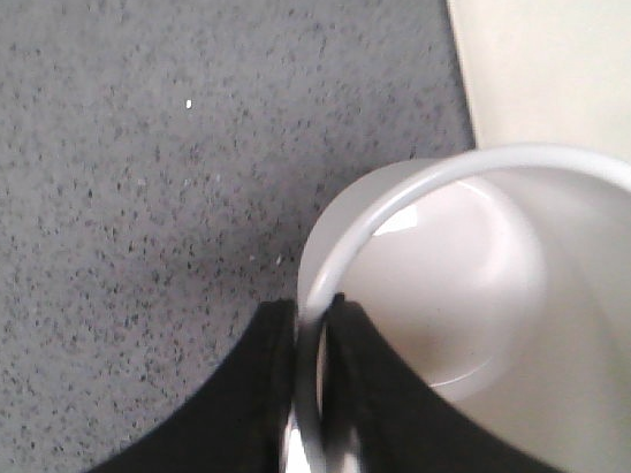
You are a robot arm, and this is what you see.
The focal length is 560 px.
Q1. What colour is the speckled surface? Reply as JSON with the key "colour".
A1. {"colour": "grey"}

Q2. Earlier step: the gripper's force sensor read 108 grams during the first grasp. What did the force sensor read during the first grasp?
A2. 108 grams

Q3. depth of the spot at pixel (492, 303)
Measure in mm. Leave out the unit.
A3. 192

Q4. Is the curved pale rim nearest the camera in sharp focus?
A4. No, it's blurry

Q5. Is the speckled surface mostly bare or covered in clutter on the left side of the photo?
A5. Mostly bare

